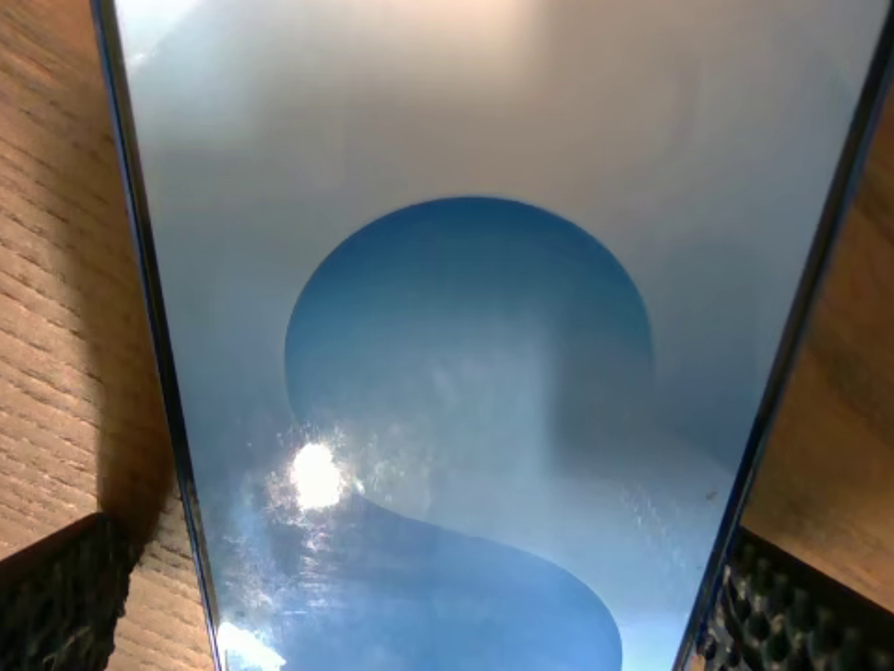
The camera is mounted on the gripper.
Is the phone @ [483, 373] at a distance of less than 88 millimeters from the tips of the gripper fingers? Yes
